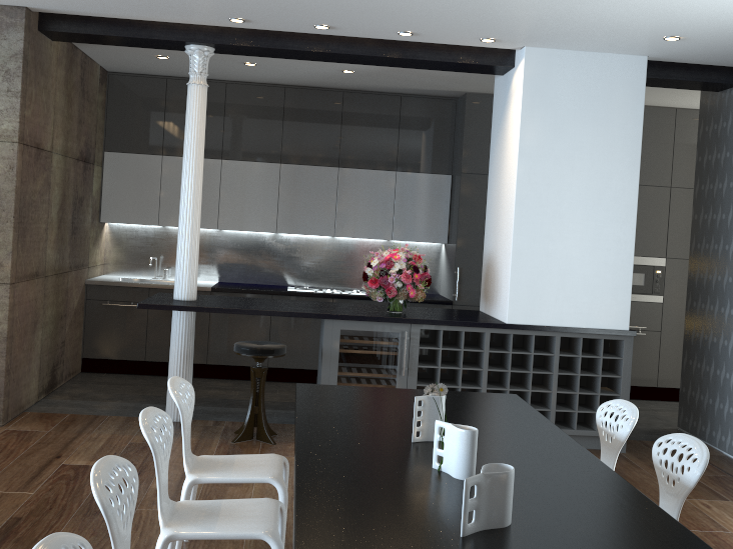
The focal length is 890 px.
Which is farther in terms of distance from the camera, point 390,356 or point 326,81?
point 326,81

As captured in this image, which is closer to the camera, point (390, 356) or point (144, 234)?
point (390, 356)

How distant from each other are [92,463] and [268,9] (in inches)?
124

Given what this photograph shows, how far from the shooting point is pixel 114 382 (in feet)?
27.1

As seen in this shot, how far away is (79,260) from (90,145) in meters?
1.10

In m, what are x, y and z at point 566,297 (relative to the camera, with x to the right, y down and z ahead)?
(1.49, 0.17, 6.65)

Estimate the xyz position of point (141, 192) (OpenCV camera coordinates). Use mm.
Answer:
(-2285, -835, 8989)

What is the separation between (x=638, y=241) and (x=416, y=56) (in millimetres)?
3530

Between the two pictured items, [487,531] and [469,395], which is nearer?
[487,531]

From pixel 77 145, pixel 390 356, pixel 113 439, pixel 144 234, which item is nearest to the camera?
pixel 113 439

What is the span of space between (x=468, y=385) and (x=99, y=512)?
3.00 metres

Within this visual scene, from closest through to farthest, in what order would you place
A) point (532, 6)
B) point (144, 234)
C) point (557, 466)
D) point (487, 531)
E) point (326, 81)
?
point (487, 531)
point (557, 466)
point (532, 6)
point (326, 81)
point (144, 234)

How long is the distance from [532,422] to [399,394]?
773mm

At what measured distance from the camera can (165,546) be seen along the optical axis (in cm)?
324

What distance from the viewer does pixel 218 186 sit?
356 inches

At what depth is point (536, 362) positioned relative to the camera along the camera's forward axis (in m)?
7.01

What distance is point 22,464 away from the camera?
5.48m

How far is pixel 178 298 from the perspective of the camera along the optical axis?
6835mm

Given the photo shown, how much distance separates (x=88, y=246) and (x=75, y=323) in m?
0.79

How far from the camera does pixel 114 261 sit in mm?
9371

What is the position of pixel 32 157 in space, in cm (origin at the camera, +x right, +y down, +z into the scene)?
(-250, -88, 661)

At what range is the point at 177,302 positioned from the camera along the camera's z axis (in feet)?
21.8

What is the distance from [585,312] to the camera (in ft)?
21.9
